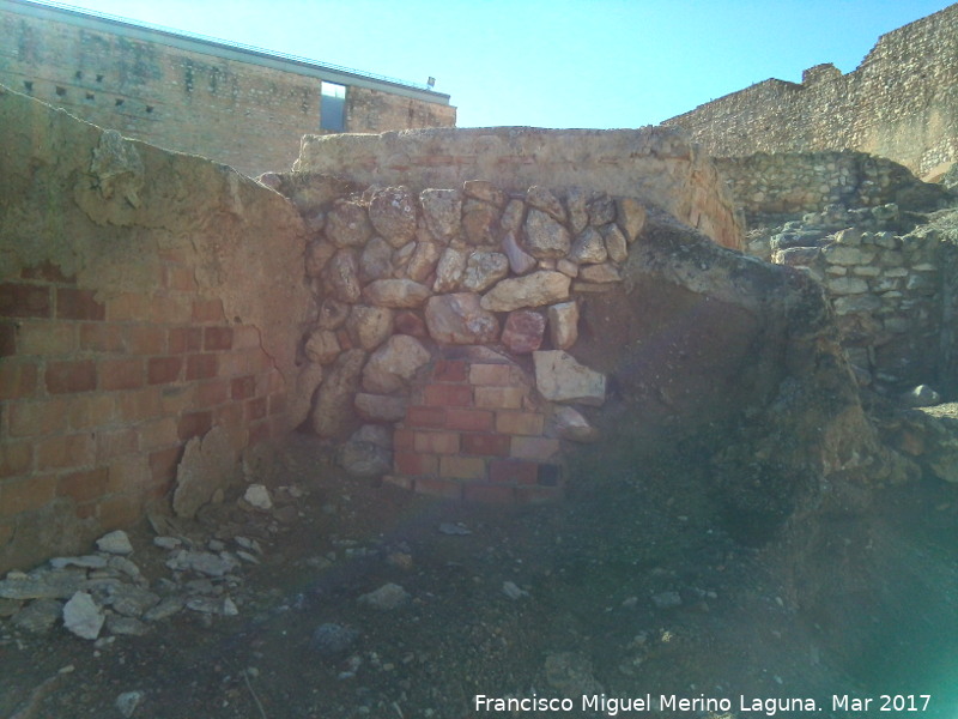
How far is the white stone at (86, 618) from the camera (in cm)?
214.6
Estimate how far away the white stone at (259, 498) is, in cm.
320.5
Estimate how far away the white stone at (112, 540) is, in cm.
256.1
